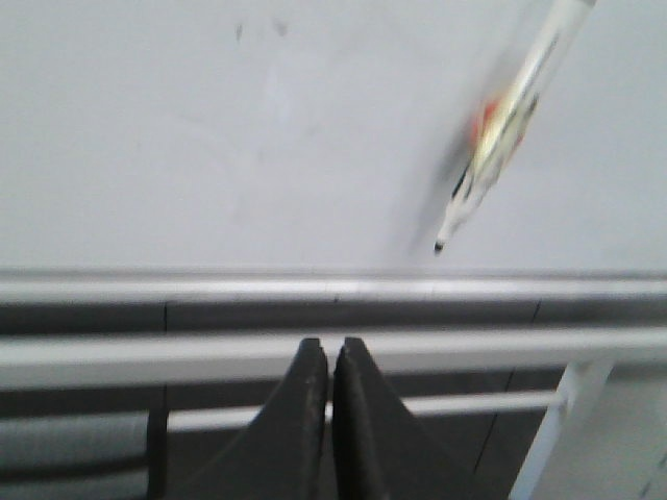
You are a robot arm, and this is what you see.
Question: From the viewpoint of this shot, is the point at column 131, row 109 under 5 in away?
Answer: No

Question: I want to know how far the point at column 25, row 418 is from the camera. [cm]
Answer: About 30.9 cm

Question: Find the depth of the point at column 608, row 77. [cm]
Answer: About 26.8 cm

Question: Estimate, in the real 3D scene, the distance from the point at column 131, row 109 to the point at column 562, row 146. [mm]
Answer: About 221 mm

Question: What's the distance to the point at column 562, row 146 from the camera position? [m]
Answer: About 0.283 m

